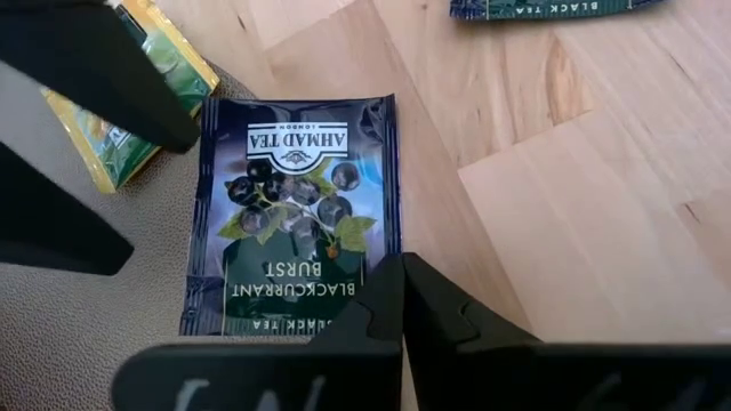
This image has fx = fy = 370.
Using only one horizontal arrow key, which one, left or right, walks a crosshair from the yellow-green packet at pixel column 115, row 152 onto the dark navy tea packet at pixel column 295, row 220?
right
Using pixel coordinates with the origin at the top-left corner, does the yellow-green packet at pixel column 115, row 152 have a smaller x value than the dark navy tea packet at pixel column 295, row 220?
yes
